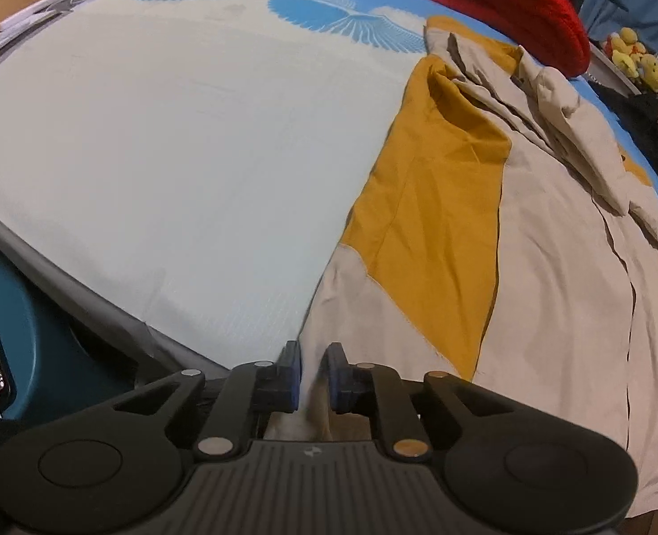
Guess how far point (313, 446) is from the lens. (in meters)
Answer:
around 0.061 m
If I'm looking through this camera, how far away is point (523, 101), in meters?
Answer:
around 0.374 m
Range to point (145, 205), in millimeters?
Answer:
around 184 mm
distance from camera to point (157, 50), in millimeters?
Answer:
around 271 mm
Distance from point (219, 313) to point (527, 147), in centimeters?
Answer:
around 37.2 cm
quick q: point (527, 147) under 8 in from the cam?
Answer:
no
